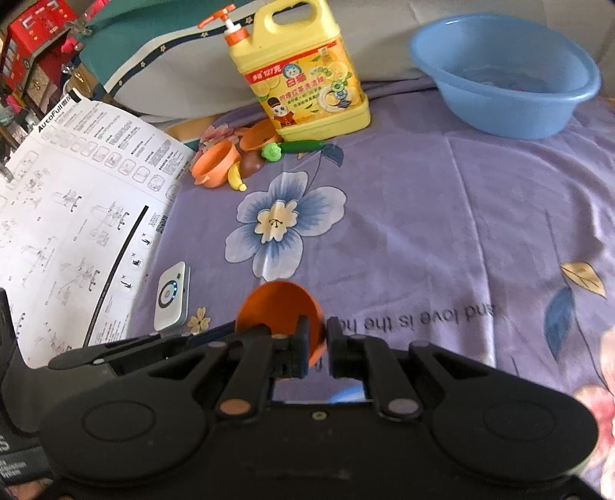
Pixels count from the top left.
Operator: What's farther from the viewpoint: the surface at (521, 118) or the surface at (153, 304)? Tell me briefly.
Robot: The surface at (153, 304) is further away.
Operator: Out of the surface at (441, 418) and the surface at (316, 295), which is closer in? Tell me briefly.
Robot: Should be the surface at (441, 418).
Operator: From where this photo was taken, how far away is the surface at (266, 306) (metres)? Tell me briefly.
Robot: Looks like 0.169 meters.
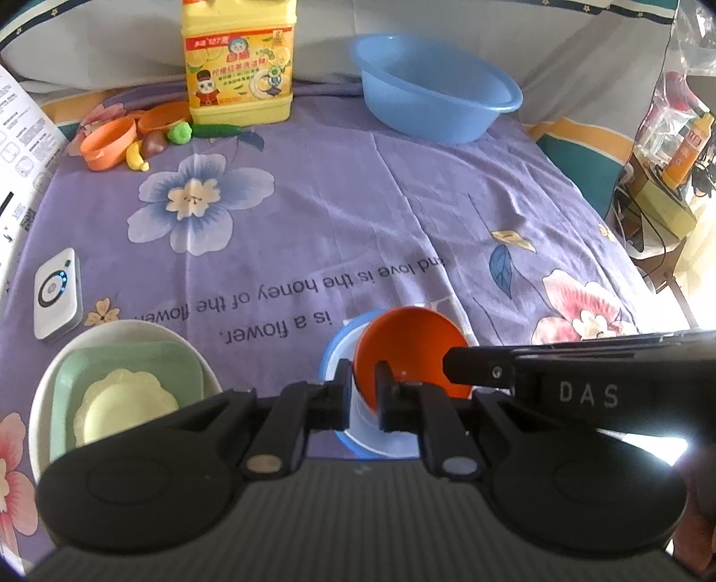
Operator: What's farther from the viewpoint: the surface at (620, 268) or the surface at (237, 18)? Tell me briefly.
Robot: The surface at (620, 268) is further away.
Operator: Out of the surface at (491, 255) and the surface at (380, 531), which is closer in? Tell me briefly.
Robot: Should be the surface at (380, 531).
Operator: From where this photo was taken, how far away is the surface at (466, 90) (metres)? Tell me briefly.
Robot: Looks like 0.504 meters.
